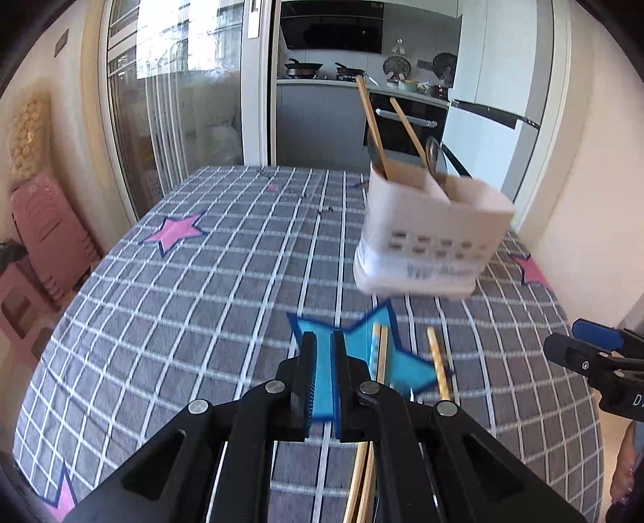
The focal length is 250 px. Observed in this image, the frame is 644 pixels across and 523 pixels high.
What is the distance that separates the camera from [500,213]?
18.6cm

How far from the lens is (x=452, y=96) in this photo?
975 millimetres

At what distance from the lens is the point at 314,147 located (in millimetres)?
1832

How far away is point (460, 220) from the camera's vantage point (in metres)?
0.195

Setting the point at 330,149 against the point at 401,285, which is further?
the point at 330,149

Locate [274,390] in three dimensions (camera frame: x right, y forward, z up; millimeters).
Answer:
(-17, 76, -39)

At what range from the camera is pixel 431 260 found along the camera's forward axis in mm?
235

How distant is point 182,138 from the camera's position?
0.579 metres

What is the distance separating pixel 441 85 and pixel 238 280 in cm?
244.1

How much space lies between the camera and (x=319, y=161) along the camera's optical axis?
1.909 m

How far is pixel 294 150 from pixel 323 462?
211.6cm

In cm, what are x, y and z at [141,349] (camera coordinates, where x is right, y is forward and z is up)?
(-18.9, 19.7, -7.6)

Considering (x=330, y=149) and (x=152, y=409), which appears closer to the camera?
(x=152, y=409)

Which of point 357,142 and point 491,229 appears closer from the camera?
point 491,229

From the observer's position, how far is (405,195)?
0.614ft

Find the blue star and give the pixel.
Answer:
(362, 354)

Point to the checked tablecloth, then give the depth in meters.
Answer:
[193,306], 0.244 meters

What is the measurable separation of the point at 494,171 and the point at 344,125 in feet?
4.702

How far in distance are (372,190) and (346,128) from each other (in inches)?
71.19
